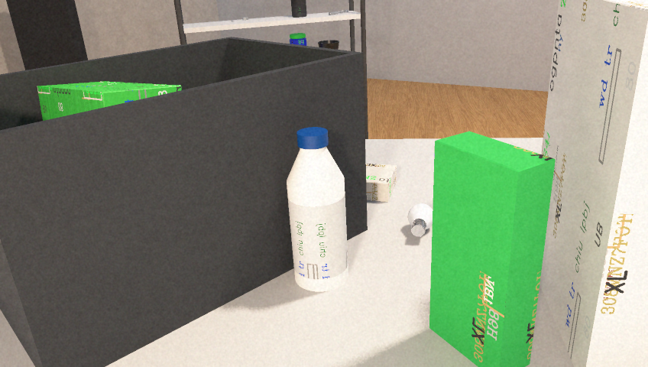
[request] So which is further, the box located at (x=487, y=246) or the bottle located at (x=317, y=214)?
[reply] the bottle
[request] Distance of the bulb located at (x=420, y=219) from the lens?
[reply] around 636 millimeters
[request] What depth does the camera see the spot at pixel (x=440, y=169) at?
[reply] around 420 millimeters
[request] Does the spot at pixel (x=411, y=288) lie farther from the camera than the spot at pixel (x=426, y=170)?
[reply] nope
[request] whats closer to the camera the spot at pixel (x=212, y=366) or the spot at pixel (x=351, y=159)
[reply] the spot at pixel (x=212, y=366)
[request] Can you tell how far the spot at pixel (x=215, y=271) is from the camera?
[reply] around 522 millimeters
[request] Estimate how far the box located at (x=487, y=246) lies from the bulb located at (x=420, y=219) in the physical scene.
[reply] around 242 millimeters
